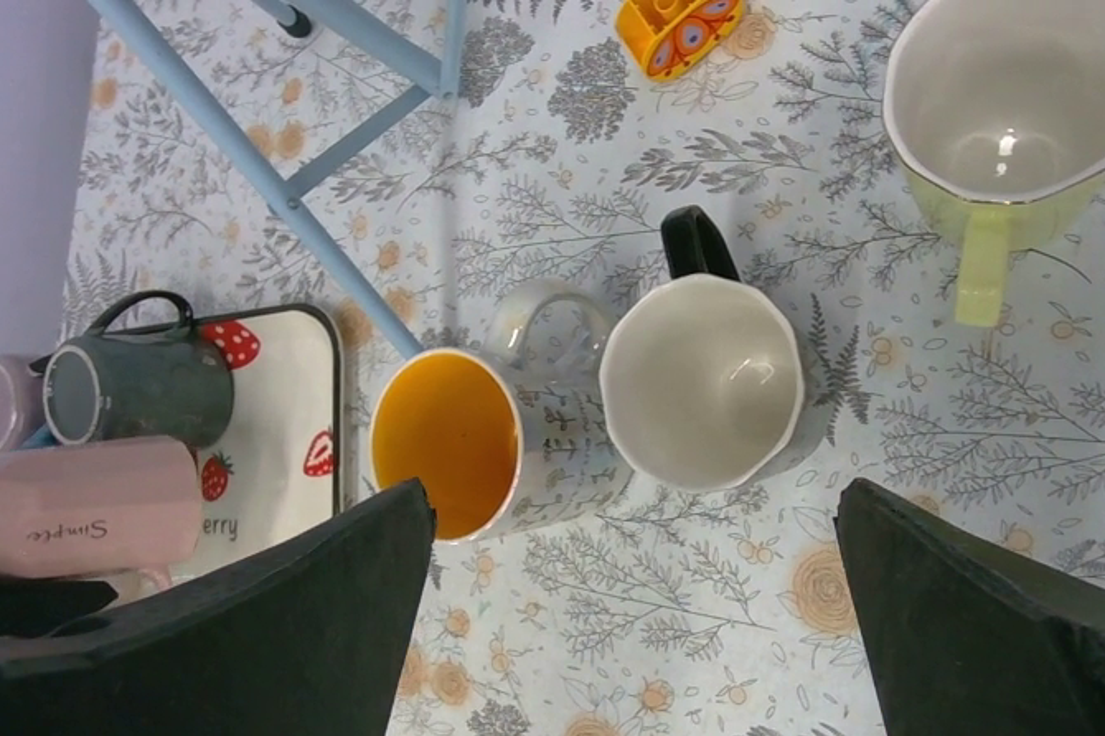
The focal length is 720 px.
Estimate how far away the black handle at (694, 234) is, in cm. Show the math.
True size ≈ 3.0 cm
Edge pixels: (687, 206), (704, 273)
Size in pixels = sqrt((704 - 687)^2 + (273 - 206)^2) = 69 px
Depth = focal length * true size / size in pixels = 720 * 3.0 / 69 = 31.3 cm
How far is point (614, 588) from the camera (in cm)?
40.7
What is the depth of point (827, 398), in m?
0.362
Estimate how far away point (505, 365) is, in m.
0.314
